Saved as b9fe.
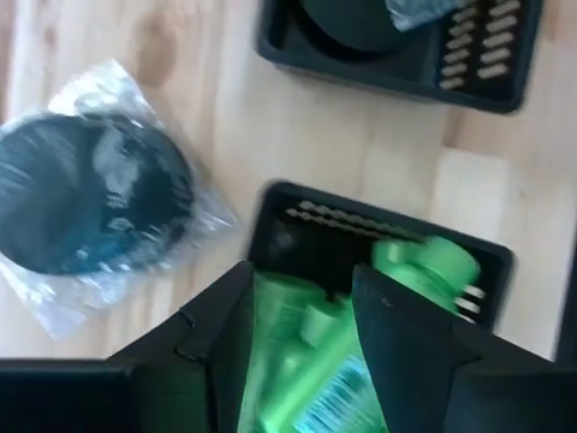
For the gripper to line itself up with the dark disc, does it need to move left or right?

left

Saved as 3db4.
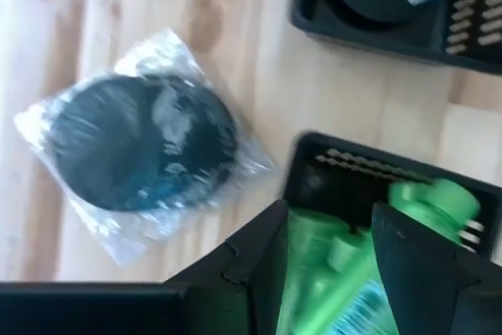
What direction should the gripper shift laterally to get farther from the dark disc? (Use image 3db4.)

right

